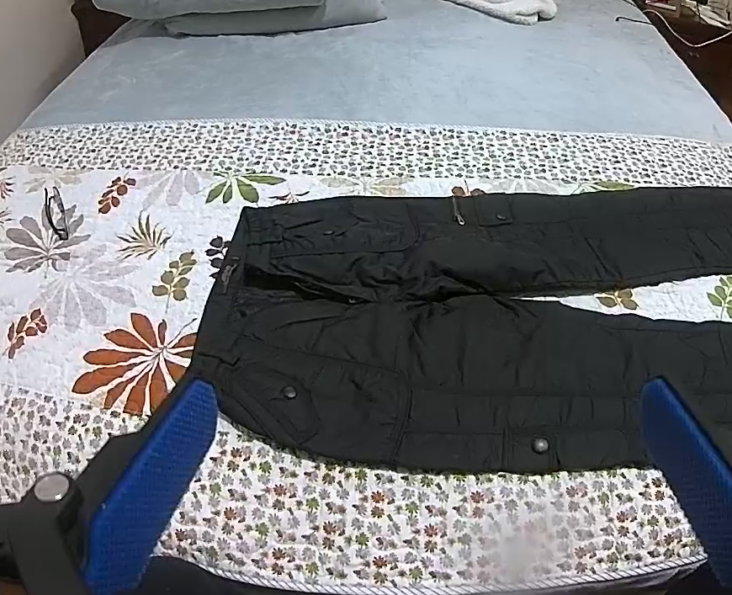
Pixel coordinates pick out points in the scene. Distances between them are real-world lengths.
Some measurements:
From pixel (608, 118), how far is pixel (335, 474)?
~88.7 cm.
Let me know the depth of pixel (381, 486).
~50.0 cm.
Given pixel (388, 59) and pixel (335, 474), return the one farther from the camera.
Pixel (388, 59).
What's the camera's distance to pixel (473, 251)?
~65.6 cm.
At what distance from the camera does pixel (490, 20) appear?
~128.0 cm.
